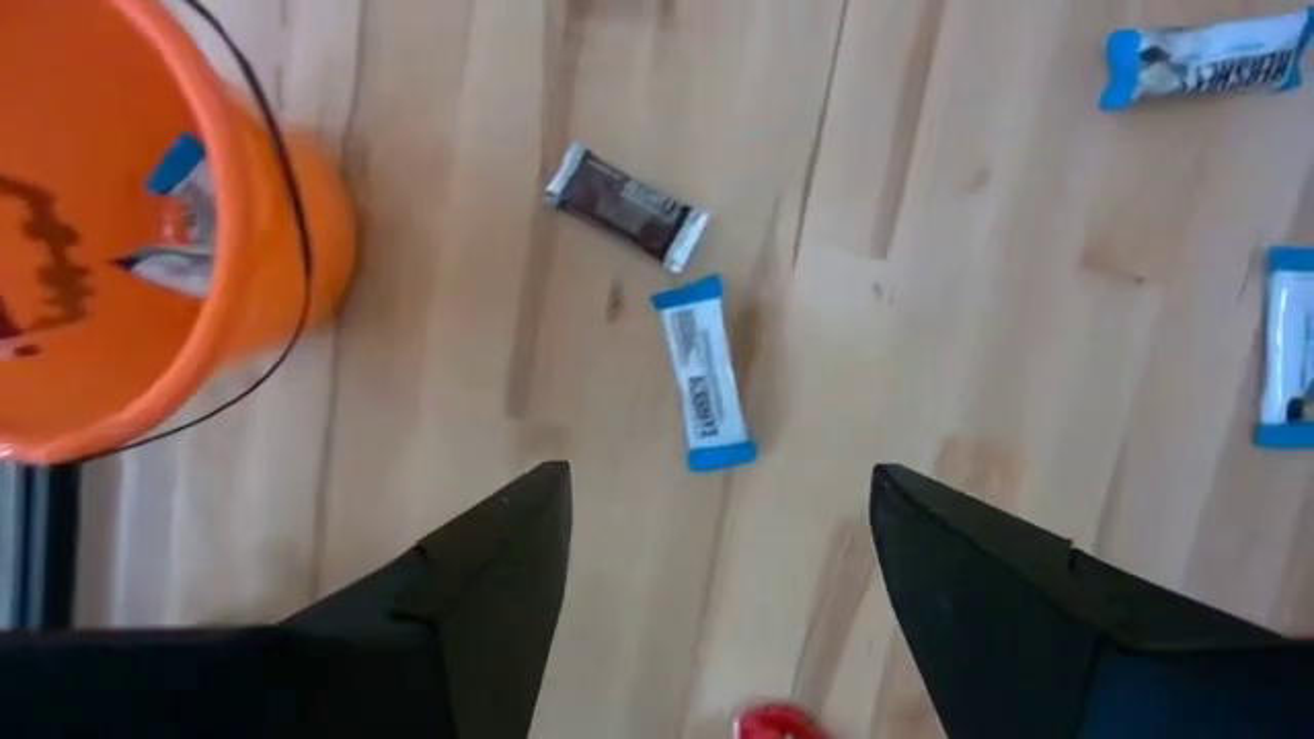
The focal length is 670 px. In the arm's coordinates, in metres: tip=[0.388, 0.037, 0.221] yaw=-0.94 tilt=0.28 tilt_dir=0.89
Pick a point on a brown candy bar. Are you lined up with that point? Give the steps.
Brown candy bar: at (596, 191)
Where the gripper would land: (718, 382)
Offset right in the image ≈ -0.058 m
Offset up in the image ≈ 0.090 m
Image right, in the arm's axes = (cos(yaw), sin(yaw)) = (cos(-0.94), sin(-0.94)) = (0.590, -0.808)
Image up, in the arm's axes = (-sin(yaw), cos(yaw)) = (0.808, 0.590)
Move = offset right × image right + offset up × image up = -0.058 × (0.590, -0.808) + 0.090 × (0.808, 0.590) = (0.039, 0.100) m
Target = tip + move = (0.388, 0.037) + (0.039, 0.100) = (0.427, 0.137) m
Length of the move = √(0.039² + 0.100²) = 0.107 m
Lined up (within 0.02 m)? 0.107 ≥ 0.02, so no
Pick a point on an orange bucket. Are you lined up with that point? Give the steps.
Orange bucket: at (116, 345)
Where the gripper would land: (718, 382)
Offset right in the image ≈ -0.264 m
Offset up in the image ≈ 0.018 m
Image right, in the arm's axes = (cos(yaw), sin(yaw)) = (cos(-0.94), sin(-0.94)) = (0.590, -0.808)
Image up, in the arm's axes = (-sin(yaw), cos(yaw)) = (0.808, 0.590)
Move = offset right × image right + offset up × image up = -0.264 × (0.590, -0.808) + 0.018 × (0.808, 0.590) = (-0.141, 0.224) m
Target = tip + move = (0.388, 0.037) + (-0.141, 0.224) = (0.247, 0.261) m
Length of the move = √((-0.141)² + 0.224²) = 0.265 m
Lined up (within 0.02 m)? 0.265 ≥ 0.02, so no
